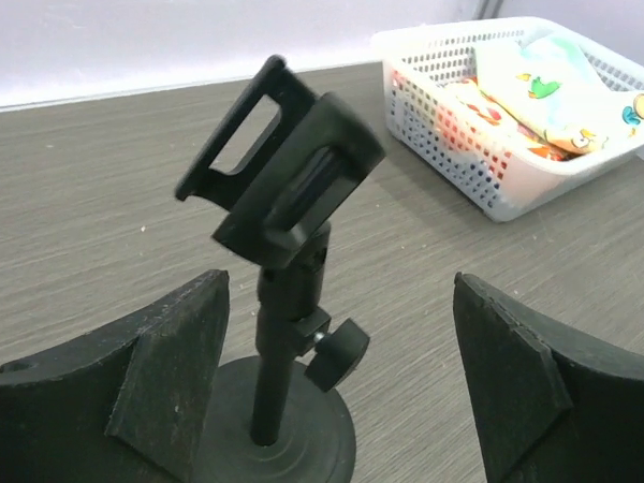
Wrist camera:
How much reach is still needed along the approach axis to get level with the white basket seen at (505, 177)? (in centimeters) Tell me briefly.
Answer:
22.5 centimeters more.
Compared with the jaws, is the stand seen at (277, 437) on the left or the right? Tell me briefly.
Answer:
Left!
What left-right shift would put the TCP in line with the white basket? (in centimeters) Tell me briefly.
Answer:
Roughly 14.6 centimeters to the right for the white basket.
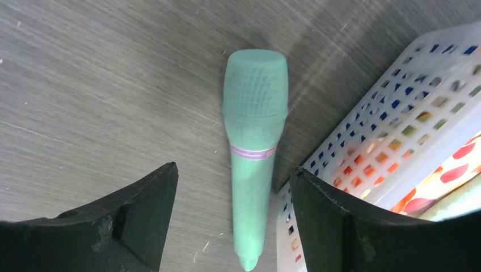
How much reach is still needed along the approach axis to get level with the white basket seen at (430, 82)? (in centimeters) Tell me briefly.
Answer:
2.1 centimeters more.
Compared with the jaws, is the white basket seen at (430, 82) on the left or the right? Tell me briefly.
Answer:
Right!
What left-right shift would put the TCP in line with the mint-green microphone? (in centimeters) Tell me briefly.
Answer:
Roughly 1.4 centimeters to the right for the mint-green microphone.
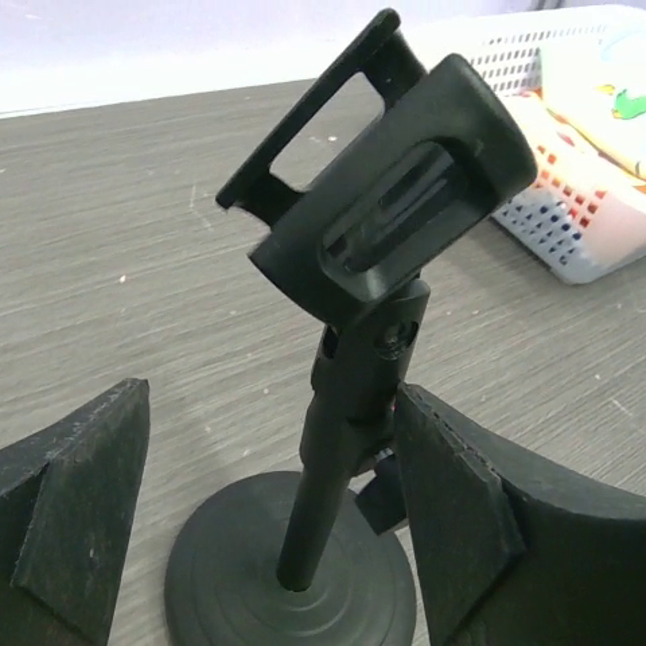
How much reach is still needed along the approach axis to get level with the white basket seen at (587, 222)? (in centimeters) Tell me briefly.
Answer:
22.9 centimeters more.
Compared with the jaws, is the white basket on the left or the right? Tell me briefly.
Answer:
Right!
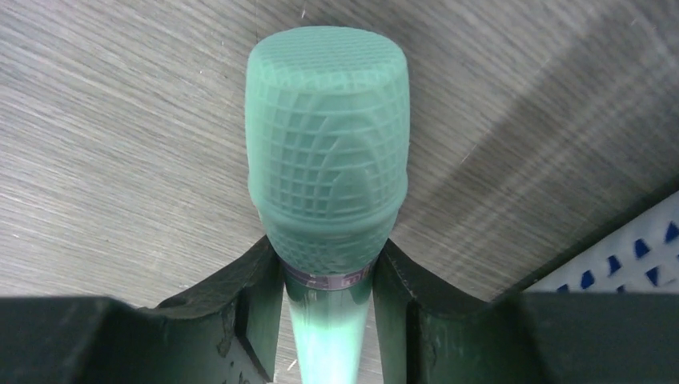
Compared with the jaws, is the white basket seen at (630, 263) on the left or the right? Tell me briefly.
Answer:
Right!
